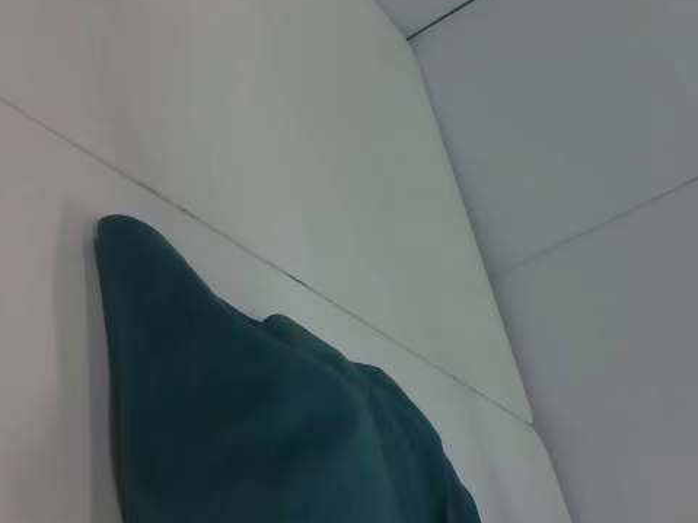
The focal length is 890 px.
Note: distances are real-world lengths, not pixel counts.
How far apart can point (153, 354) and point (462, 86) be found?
85.2 cm

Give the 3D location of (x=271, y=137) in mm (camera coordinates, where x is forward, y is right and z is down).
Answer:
(650, -56, -90)

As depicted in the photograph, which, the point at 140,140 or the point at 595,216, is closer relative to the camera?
the point at 140,140

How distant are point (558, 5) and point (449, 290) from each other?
45.0 centimetres

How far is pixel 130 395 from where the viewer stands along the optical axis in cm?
36.9

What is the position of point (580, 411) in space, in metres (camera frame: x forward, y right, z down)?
(0.941, 0.248, 0.161)

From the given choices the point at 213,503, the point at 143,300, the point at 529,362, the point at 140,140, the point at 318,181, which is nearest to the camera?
the point at 213,503

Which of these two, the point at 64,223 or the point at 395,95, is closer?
the point at 64,223

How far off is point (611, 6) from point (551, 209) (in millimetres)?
261

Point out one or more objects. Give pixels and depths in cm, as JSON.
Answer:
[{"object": "shirt", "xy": [264, 458], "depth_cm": 35.2}]

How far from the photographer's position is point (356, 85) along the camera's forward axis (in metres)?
0.91

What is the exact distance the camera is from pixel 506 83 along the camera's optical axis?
112.1 cm

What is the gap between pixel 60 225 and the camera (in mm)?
396

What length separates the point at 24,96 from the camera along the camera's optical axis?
1.361 ft

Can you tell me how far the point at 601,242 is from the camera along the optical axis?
99.1cm

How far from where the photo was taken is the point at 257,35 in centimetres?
71.4

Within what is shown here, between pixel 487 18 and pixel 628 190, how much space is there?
322 millimetres

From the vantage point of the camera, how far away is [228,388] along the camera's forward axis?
36.8 cm
